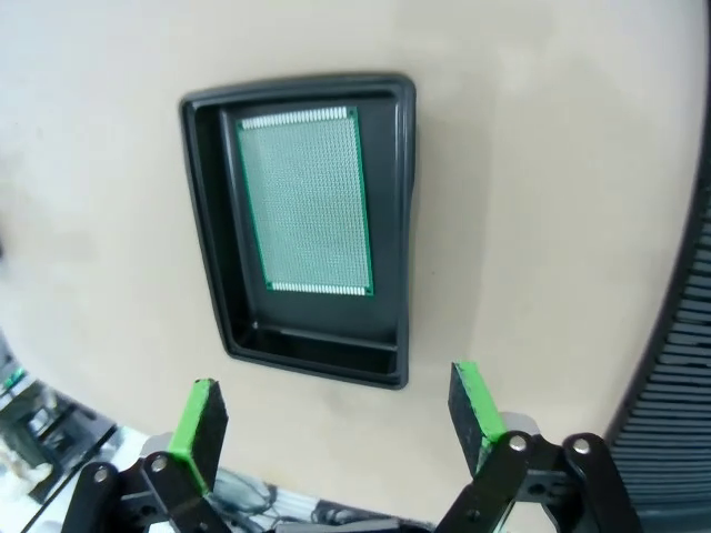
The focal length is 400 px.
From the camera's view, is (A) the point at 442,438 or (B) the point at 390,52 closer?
(B) the point at 390,52

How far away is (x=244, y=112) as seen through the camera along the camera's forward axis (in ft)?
0.755

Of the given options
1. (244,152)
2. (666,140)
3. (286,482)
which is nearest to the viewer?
(666,140)

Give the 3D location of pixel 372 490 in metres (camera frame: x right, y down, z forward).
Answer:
(0.016, 0.217, 0.367)

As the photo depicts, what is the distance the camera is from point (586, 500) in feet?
0.240

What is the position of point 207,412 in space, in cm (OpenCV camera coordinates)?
(-4.7, 4.3, 11.6)

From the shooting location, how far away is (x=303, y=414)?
34.1cm

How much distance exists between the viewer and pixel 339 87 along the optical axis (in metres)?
0.184

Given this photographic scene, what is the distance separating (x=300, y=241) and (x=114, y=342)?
28.4cm

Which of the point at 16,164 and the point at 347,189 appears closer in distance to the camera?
the point at 347,189

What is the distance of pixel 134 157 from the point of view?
10.69 inches

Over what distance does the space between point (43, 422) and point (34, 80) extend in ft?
9.807

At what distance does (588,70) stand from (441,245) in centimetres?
13.3

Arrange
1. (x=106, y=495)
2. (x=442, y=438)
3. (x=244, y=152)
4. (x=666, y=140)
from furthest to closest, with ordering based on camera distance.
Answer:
(x=442, y=438) > (x=244, y=152) > (x=666, y=140) > (x=106, y=495)

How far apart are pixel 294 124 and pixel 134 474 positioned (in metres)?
0.201

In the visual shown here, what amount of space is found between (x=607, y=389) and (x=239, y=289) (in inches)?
10.90

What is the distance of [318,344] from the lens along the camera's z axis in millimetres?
286

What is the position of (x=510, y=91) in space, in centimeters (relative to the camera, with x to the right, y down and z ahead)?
(8.0, -9.6, 18.5)

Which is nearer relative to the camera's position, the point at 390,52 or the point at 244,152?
the point at 390,52

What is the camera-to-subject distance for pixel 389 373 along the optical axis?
0.255 meters

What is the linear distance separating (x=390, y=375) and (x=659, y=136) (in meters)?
0.220

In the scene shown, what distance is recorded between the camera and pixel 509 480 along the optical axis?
0.263 feet

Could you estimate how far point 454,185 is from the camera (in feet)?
0.711
